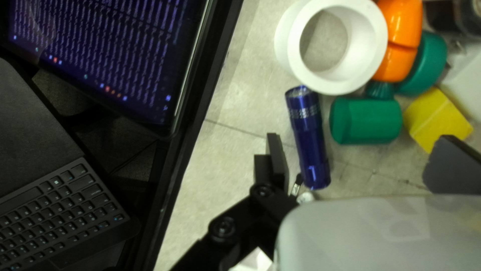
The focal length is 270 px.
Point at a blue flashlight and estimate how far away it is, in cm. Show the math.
Location: (311, 143)
Edges: (299, 86), (320, 188)
Size in the image = √((320 - 299)² + (188 - 86)²) = 104 px
Real size ≈ 9.0 cm
Distance = focal length · real size / size in the image = 270 · 9.0 / 104 = 23.4 cm
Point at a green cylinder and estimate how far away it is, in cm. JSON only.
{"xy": [365, 121], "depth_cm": 19.6}
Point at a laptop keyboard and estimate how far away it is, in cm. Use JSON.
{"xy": [54, 210], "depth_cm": 42.6}
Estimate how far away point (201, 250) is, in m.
0.092
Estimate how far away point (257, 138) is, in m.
0.233
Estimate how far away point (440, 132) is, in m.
0.216
